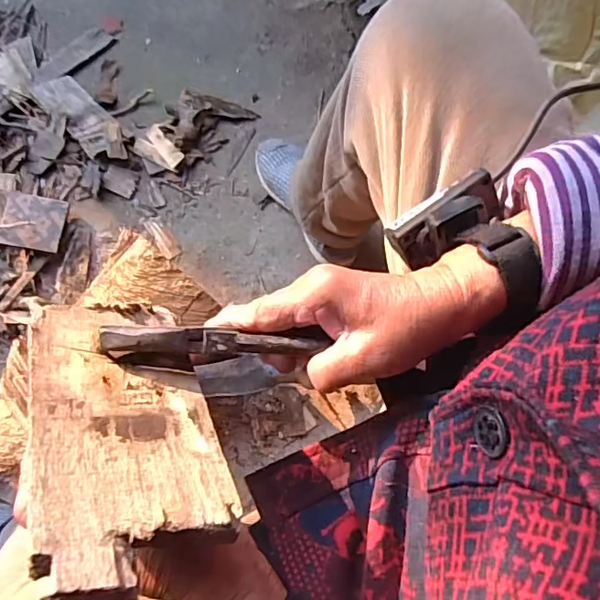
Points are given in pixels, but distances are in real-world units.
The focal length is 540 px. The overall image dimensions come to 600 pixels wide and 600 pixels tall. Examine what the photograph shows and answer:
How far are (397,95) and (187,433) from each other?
0.313 metres

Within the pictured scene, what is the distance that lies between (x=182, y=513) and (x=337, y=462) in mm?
149

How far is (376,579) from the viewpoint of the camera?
0.302 metres

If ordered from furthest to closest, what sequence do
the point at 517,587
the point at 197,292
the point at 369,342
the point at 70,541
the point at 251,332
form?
the point at 197,292
the point at 251,332
the point at 369,342
the point at 70,541
the point at 517,587

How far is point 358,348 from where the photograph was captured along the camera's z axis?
0.290 meters

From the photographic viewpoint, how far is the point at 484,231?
316mm

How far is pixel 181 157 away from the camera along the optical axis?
35.23 inches

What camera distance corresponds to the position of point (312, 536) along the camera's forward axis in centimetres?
33.6

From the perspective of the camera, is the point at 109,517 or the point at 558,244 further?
the point at 558,244

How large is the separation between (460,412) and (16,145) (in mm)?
900

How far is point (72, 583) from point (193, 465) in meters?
0.076

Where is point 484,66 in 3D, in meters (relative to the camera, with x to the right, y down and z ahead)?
(0.134, -0.168, 0.422)

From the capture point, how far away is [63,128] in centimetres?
90.6

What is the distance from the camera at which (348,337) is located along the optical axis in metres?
0.296

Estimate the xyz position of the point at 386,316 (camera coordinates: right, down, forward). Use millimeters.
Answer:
(46, 10, 290)

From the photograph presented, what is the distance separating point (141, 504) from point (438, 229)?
0.228m

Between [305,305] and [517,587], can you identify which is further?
[305,305]

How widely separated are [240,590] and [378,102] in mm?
377

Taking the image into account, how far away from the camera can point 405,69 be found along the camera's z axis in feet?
1.417

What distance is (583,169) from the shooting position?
0.299 metres

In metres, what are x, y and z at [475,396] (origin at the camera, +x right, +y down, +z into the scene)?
(0.070, 0.039, 0.214)

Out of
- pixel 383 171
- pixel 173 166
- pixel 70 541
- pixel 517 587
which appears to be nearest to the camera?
pixel 517 587

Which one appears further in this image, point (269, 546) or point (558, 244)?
point (269, 546)
